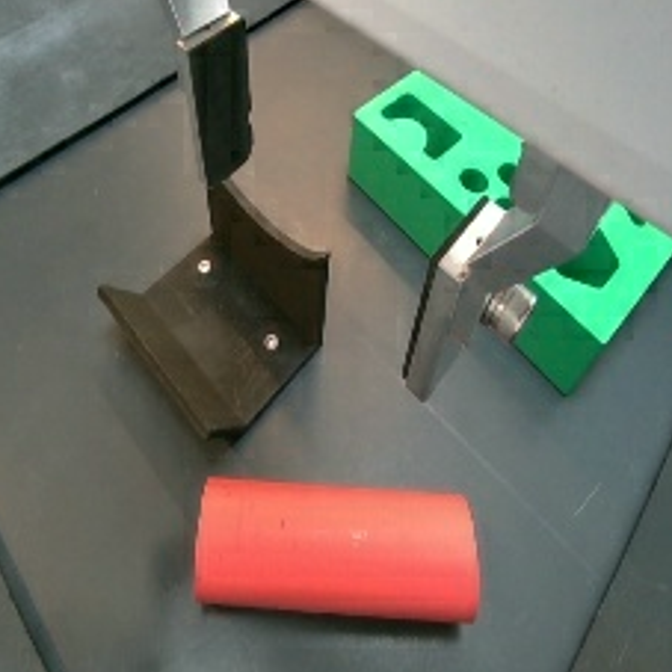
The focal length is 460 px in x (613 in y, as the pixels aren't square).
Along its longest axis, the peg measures 151 millimetres.
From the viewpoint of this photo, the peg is 245 millimetres away.
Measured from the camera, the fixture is 347 millimetres away.
